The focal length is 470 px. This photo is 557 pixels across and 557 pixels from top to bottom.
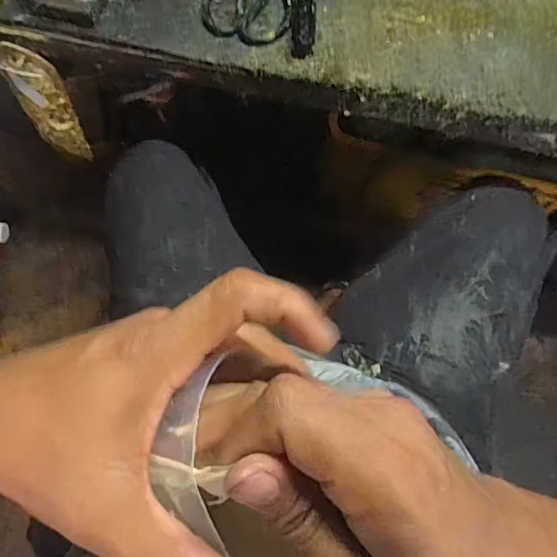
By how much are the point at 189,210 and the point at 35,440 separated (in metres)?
0.415

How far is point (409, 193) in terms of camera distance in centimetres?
93.6

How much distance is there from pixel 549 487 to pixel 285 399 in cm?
102.8

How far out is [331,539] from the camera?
15.7cm

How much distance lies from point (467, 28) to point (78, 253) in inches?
33.77

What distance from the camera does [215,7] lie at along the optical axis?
1.690 feet

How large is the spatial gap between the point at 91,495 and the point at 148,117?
0.889 m

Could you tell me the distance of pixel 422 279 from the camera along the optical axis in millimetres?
547

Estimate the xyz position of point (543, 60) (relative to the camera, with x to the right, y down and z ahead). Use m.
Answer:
(0.285, -0.241, 0.518)

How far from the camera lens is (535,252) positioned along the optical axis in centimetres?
58.1

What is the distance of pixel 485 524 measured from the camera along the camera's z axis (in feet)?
0.557

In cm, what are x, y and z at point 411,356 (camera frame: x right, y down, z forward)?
(13.0, 7.5, 49.2)

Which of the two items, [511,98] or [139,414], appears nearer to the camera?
[139,414]

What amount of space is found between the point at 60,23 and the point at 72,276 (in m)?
0.636

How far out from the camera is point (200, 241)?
0.539 m

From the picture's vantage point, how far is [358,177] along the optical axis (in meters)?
0.953

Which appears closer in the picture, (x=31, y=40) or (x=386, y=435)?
(x=386, y=435)

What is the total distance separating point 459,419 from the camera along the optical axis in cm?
47.2

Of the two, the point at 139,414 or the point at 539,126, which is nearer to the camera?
the point at 139,414

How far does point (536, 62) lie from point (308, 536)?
55.0 cm

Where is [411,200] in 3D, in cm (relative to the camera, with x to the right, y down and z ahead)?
(25.7, -16.2, 94.1)
